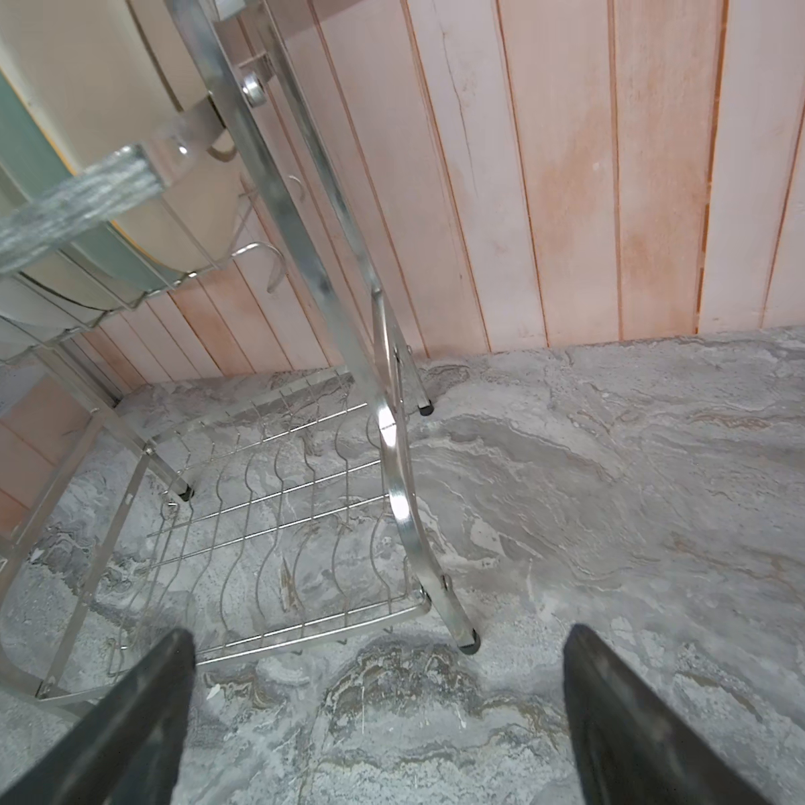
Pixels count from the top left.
Counting only the direction the gripper points, the rack at pixel <320, 571> is ahead of the jaw tips by 10 inches.
In the left-right direction, the rack at pixel <320, 571> is displaced from the claw by 2 inches left.
